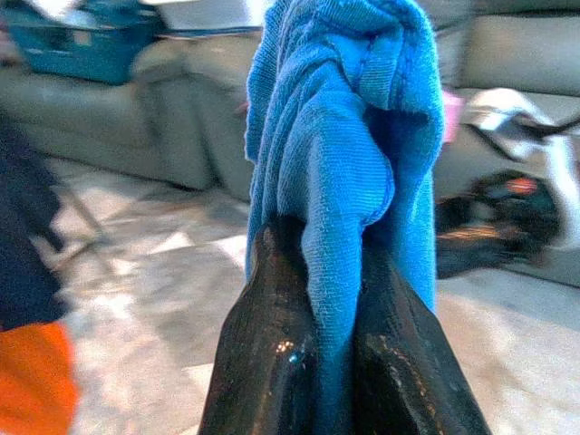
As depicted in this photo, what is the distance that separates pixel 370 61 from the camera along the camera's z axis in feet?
0.248

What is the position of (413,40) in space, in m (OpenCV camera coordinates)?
(0.025, -0.035, 0.072)

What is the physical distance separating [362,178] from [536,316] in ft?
3.789

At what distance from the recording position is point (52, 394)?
2.548 ft

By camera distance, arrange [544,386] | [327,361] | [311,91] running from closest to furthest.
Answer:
[327,361], [311,91], [544,386]

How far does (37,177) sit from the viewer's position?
2.567ft

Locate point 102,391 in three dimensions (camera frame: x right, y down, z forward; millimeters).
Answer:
(-457, 426, 870)

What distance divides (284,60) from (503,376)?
3.354ft

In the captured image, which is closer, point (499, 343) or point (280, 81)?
point (280, 81)

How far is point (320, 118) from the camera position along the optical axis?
0.237 feet

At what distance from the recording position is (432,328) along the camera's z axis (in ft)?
0.195

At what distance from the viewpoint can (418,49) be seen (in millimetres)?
72

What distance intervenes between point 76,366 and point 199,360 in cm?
31.6

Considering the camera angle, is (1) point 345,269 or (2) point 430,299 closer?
(1) point 345,269

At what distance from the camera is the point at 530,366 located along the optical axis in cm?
88.3

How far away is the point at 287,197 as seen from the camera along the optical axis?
8.6 cm

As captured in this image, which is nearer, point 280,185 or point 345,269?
point 345,269

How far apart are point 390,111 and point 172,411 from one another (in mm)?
938

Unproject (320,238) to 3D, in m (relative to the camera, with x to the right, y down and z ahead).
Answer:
(0.005, 0.004, 0.064)

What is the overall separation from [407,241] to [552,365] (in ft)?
3.523

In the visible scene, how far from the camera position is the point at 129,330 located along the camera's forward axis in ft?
3.231

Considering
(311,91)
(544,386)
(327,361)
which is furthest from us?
(544,386)

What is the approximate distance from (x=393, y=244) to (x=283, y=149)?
36 millimetres
